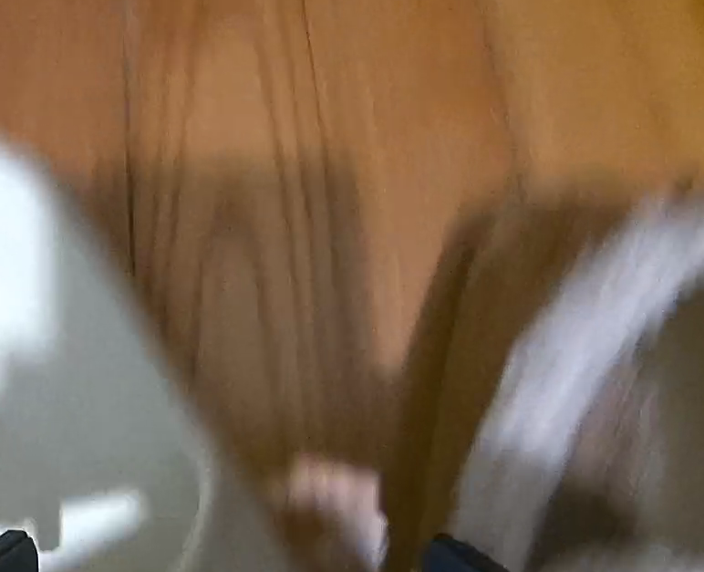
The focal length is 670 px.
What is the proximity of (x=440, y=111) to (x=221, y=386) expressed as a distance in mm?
154

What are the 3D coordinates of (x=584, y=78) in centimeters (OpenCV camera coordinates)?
(11.3, -10.0, 29.9)

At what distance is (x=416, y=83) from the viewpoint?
0.978 feet

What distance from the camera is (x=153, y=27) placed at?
0.982 ft

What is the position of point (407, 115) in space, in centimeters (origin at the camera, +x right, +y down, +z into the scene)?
(2.6, -7.6, 29.5)

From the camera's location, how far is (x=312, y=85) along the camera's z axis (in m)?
0.296

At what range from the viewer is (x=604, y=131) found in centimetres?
29.5

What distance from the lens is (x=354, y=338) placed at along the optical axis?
0.885 feet

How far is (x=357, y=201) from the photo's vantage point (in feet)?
0.934

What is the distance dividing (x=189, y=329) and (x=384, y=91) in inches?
5.37

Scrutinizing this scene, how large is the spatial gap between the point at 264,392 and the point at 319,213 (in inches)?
3.06

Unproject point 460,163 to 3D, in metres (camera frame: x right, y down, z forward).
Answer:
(0.048, -0.054, 0.290)

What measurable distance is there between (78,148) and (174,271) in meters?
0.075

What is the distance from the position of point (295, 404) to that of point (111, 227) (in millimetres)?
107

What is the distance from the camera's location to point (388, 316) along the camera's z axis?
0.894ft

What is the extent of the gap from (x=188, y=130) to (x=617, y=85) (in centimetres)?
20.3

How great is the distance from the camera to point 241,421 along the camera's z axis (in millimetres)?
258

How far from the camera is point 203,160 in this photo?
0.285m
